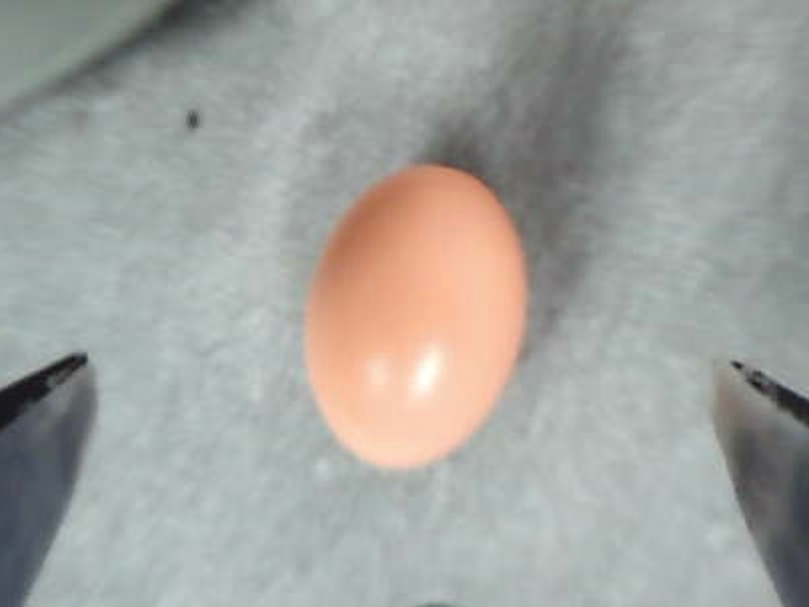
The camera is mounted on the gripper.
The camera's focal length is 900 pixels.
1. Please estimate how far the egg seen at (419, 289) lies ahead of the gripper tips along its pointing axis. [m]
0.03 m
